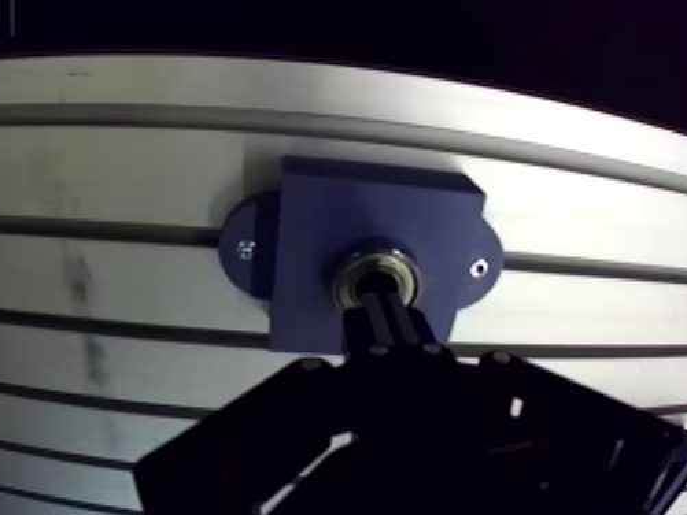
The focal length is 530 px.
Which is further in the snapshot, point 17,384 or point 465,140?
point 17,384

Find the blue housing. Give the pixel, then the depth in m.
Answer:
(327, 212), 0.187 m

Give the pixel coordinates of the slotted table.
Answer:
[52, 165]

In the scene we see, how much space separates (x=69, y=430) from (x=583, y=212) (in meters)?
0.290

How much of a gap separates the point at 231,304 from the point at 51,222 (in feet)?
0.292

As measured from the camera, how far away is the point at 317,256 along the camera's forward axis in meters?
0.194

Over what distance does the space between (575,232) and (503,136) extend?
0.200 feet

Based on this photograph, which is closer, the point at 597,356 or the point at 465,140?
the point at 465,140

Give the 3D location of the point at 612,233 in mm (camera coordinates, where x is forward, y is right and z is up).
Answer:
(231, 130, 12)

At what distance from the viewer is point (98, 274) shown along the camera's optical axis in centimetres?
21.4

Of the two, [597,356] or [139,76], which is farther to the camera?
[597,356]

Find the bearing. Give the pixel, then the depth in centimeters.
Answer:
(375,256), 18.9 centimeters

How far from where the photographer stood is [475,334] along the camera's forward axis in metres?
0.248

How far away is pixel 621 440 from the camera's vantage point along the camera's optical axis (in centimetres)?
10.2

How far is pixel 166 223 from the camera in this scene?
8.17 inches

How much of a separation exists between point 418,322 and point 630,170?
143mm

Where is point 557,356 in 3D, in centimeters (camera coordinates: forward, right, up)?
(26.6, 11.7, -5.3)

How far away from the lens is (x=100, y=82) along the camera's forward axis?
0.178 meters

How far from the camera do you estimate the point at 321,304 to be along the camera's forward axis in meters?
0.203

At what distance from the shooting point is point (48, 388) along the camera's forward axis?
9.42 inches
